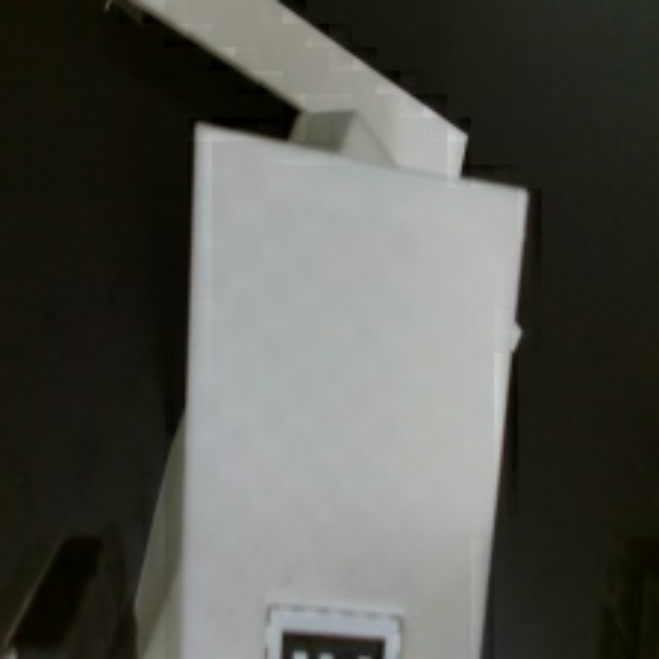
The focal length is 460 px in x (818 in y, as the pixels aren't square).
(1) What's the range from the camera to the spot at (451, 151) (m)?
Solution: 0.231
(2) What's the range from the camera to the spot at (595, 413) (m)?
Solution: 0.295
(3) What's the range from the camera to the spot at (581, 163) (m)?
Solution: 0.271
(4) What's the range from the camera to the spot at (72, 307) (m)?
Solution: 0.234
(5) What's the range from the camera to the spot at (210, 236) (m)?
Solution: 0.077
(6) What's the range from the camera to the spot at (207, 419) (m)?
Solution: 0.081
